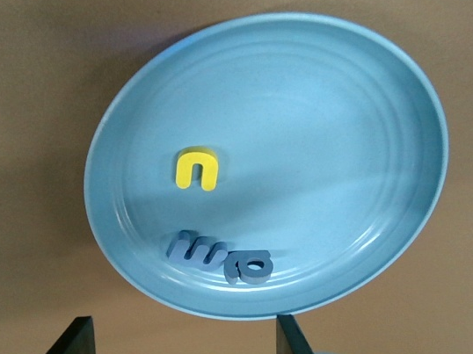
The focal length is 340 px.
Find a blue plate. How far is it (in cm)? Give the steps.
Position in the image: (346, 119)
Endpoints: (91, 224), (441, 108)
Apparent span = sqrt((441 - 91)**2 + (224 - 108)**2) = 369 px
Actual span ~ 18.8 cm
Depth = focal length * actual span / apparent span = 340 * 18.8 / 369 = 17.3 cm
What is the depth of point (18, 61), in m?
0.163
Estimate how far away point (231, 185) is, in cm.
20.6
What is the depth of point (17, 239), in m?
0.224
